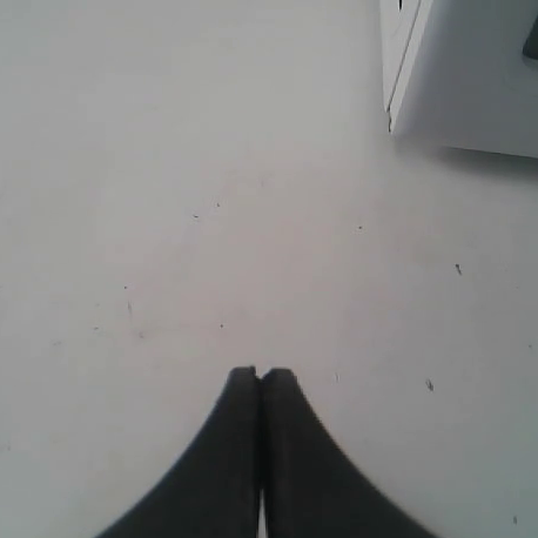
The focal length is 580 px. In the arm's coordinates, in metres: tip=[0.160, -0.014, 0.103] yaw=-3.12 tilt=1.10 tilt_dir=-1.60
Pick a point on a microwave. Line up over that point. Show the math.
Microwave: at (512, 76)
Going straight down, the gripper lands: below the image
Error right in the image: about 0.142 m
Error up in the image: about 0.227 m
Image right, in the arm's axes = (cos(yaw), sin(yaw)) = (cos(-3.12), sin(-3.12)) = (-1.000, -0.022)
Image up, in the arm's axes = (-sin(yaw), cos(yaw)) = (0.022, -1.000)
Move = error right * image right + error up * image up = 0.142 * (-1.000, -0.022) + 0.227 * (0.022, -1.000) = (-0.137, -0.230) m
Target = tip + move = (0.160, -0.014) + (-0.137, -0.230) = (0.023, -0.244) m
Distance to move = sqrt((-0.137)^2 + (-0.230)^2) = 0.268 m
Lined up before the move (within 0.02 m)? 0.268 >= 0.02, so no
